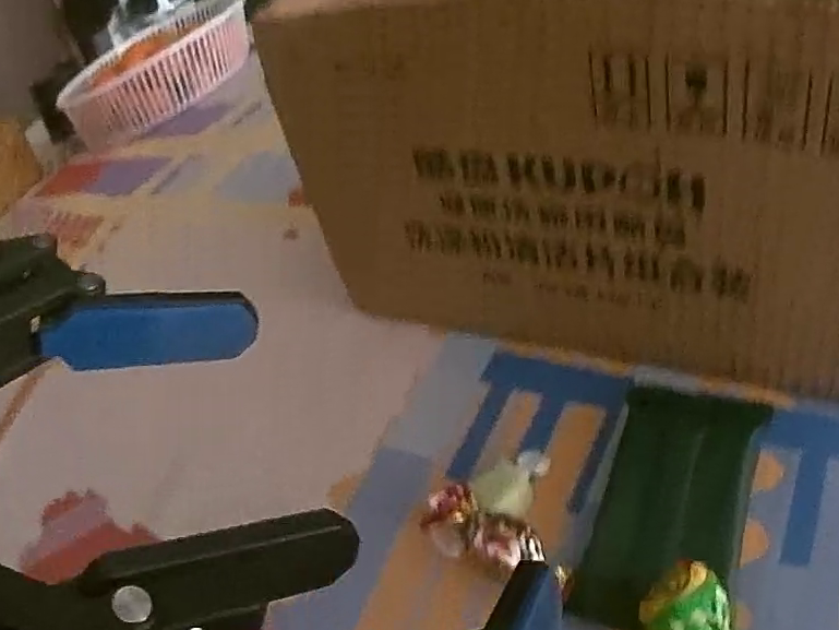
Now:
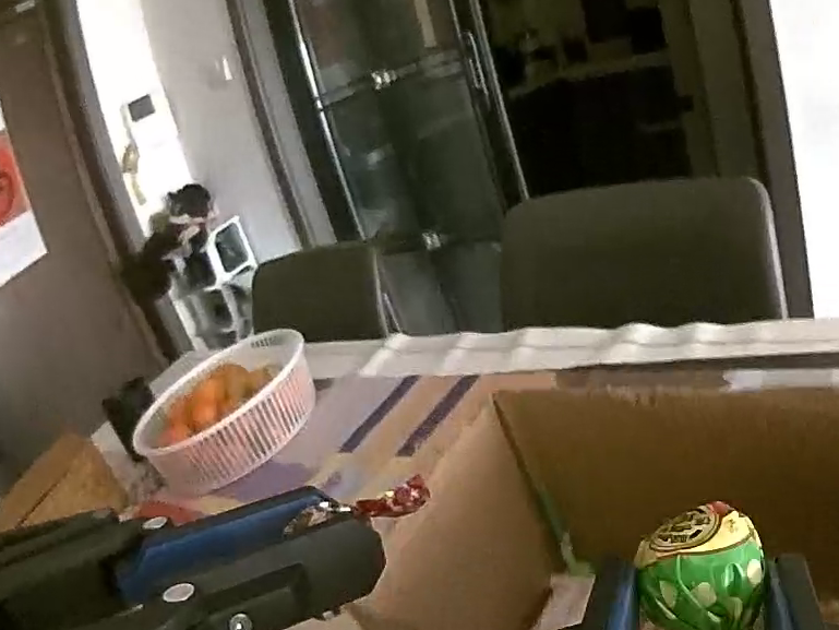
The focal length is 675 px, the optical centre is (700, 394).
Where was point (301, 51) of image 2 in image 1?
out of view
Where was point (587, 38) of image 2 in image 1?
out of view
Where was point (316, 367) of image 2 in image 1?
hidden
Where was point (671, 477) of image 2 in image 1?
hidden
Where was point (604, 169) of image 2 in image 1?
out of view
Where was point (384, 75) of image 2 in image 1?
out of view
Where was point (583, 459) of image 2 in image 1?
out of view
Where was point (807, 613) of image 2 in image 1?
on the gripper
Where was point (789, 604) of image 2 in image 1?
on the gripper
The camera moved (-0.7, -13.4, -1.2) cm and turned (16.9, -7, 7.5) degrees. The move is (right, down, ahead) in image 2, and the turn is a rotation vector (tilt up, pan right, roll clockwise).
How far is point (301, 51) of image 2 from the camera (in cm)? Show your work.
In image 1: out of view, so can't triangulate
Depth ≈ 153.5 cm
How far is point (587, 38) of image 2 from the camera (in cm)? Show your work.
In image 1: out of view, so can't triangulate
Depth ≈ 314.5 cm
